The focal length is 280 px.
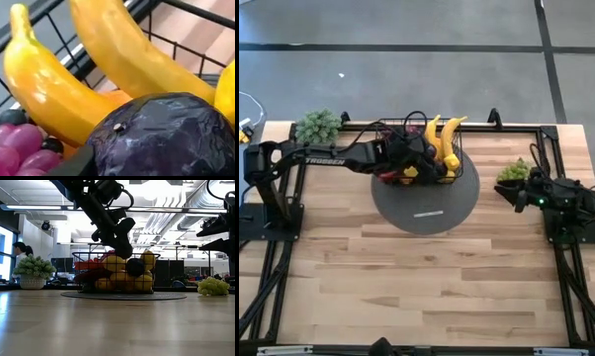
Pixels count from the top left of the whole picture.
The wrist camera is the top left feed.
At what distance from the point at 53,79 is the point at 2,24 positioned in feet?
6.026

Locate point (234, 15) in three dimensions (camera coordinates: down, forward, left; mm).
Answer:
(-91, 348, -147)

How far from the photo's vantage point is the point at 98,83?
1.051 ft

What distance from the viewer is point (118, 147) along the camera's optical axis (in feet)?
0.283

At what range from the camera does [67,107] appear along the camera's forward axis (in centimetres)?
15.2

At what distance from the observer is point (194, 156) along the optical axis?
3.16 inches

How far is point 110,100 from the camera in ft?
0.545

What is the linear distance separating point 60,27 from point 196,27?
1457mm

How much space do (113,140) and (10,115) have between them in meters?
0.088

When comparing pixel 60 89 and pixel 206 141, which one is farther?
pixel 60 89

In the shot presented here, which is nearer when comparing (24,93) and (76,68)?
(24,93)

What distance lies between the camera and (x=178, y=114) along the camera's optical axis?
0.089 m

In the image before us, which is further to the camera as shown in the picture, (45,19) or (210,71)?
(45,19)

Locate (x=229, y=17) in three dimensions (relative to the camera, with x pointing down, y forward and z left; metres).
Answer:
(-0.088, 0.347, -0.140)

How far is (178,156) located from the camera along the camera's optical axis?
80 millimetres

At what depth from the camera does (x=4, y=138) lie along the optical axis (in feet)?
0.439

